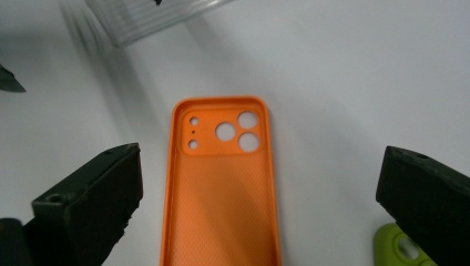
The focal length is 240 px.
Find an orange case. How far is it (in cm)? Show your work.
Position in the image: (221, 214)
Endpoints: (166, 181), (273, 181)
Apparent span = 273 - 166 = 107 px
Actual span ≈ 7.6 cm
Depth = focal length · actual span / apparent span = 240 · 7.6 / 107 = 17.0 cm
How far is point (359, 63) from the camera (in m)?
0.22
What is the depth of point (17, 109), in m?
0.22
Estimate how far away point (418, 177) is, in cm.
7.4
